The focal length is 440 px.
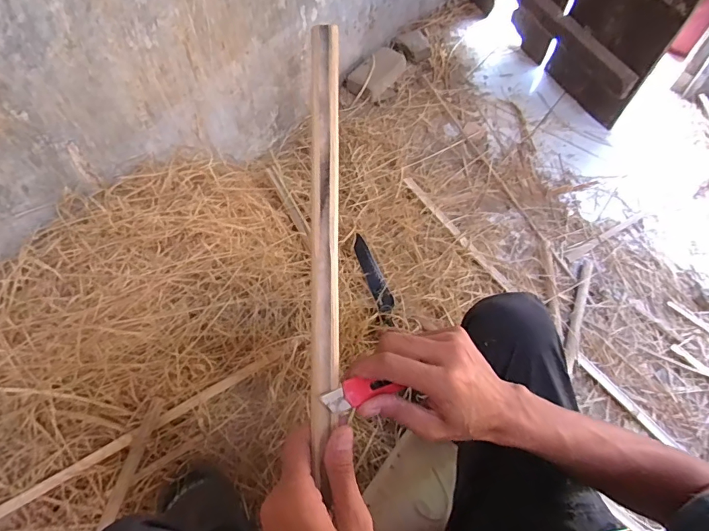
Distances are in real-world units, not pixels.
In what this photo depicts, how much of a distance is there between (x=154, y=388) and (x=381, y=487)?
0.473 meters

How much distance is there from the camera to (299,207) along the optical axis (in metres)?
1.089

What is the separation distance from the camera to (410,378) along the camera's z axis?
33.2cm

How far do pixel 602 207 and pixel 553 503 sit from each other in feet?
3.122

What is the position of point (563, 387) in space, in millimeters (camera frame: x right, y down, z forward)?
(235, 137, 493)

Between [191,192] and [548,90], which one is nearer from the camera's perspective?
[191,192]

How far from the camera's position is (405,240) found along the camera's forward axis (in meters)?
1.099

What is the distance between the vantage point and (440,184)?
4.112 ft

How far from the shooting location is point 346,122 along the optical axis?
130.6 cm

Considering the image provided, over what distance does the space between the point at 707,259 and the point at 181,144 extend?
1.333m

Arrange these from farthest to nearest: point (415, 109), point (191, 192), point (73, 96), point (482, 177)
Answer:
point (415, 109)
point (482, 177)
point (191, 192)
point (73, 96)

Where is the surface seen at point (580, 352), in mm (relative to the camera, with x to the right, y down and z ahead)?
(515, 198, 1000)

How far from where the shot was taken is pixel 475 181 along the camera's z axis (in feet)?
4.121

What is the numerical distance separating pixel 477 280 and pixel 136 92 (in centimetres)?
85.0

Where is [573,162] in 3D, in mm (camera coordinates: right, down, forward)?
(650, -305, 1300)

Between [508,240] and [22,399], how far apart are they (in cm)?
112.0

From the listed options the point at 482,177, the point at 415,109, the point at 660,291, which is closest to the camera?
the point at 660,291

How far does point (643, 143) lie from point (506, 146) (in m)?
0.416

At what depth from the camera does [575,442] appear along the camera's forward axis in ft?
1.273

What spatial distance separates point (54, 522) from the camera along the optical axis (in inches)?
28.94

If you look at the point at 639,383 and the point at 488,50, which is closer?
the point at 639,383

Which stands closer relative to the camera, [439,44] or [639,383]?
[639,383]

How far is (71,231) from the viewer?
0.849 m
